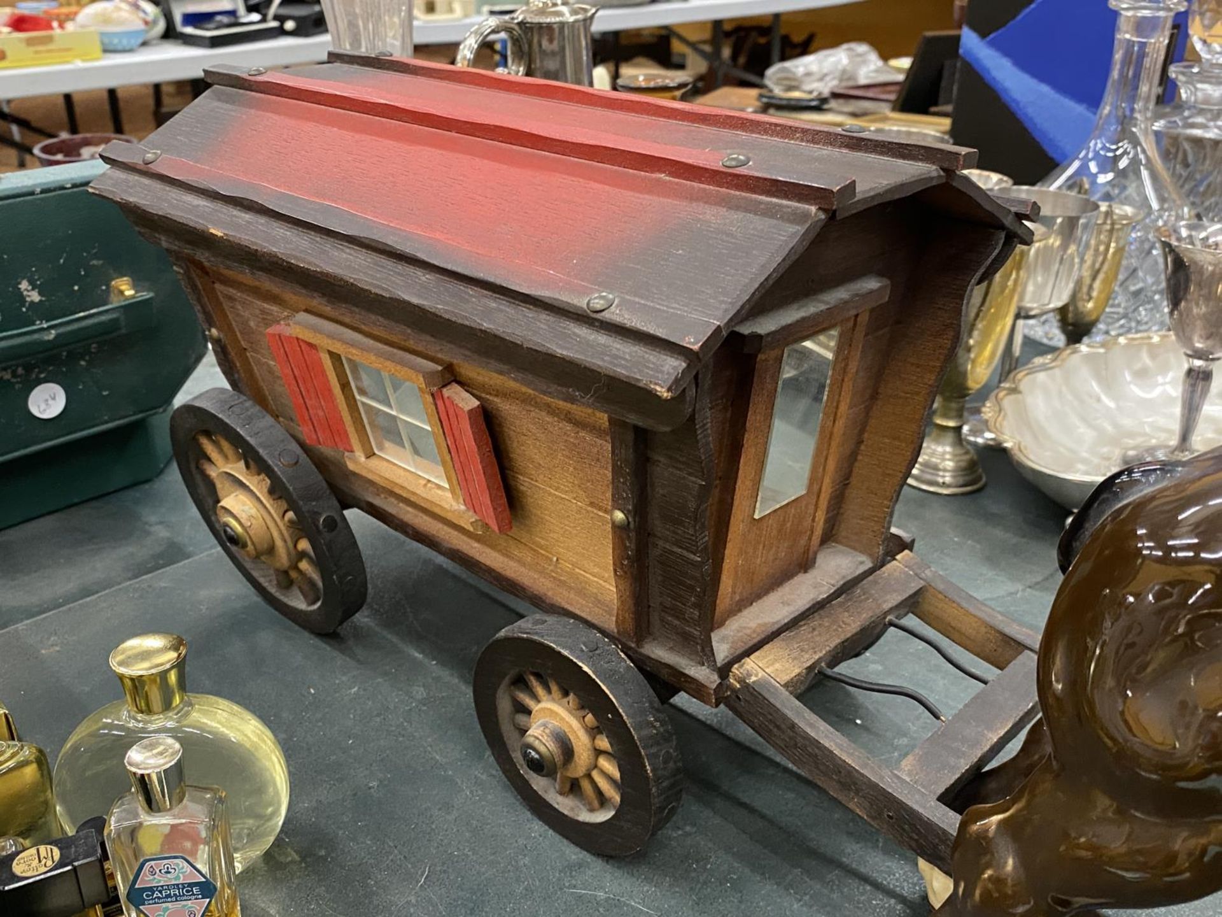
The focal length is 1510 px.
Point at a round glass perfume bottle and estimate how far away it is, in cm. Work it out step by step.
Position in the image: (195, 729)
Endpoints: (94, 714), (287, 790)
Apparent size = √((287 - 94)² + (790 - 714)²) = 207 px
Actual size ≈ 8.3 cm
Distance = focal length · actual size / apparent size = 1510 · 8.3 / 207 = 60.5 cm
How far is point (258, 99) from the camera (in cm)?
71.5
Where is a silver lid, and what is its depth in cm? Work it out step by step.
Position in the image: (156, 773)
Endpoints: (149, 739), (165, 810)
Apparent size = √((165 - 149)² + (810 - 739)²) = 73 px
Actual size ≈ 2.5 cm
Distance = focal length · actual size / apparent size = 1510 · 2.5 / 73 = 51.7 cm
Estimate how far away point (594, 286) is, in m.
0.535
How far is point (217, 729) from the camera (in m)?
0.605
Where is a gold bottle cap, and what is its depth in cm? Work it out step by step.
Position in the image: (152, 672)
Endpoints: (144, 633), (160, 712)
Apparent size = √((160 - 144)² + (712 - 633)²) = 81 px
Actual size ≈ 3.0 cm
Distance = focal length · actual size / apparent size = 1510 · 3.0 / 81 = 55.9 cm
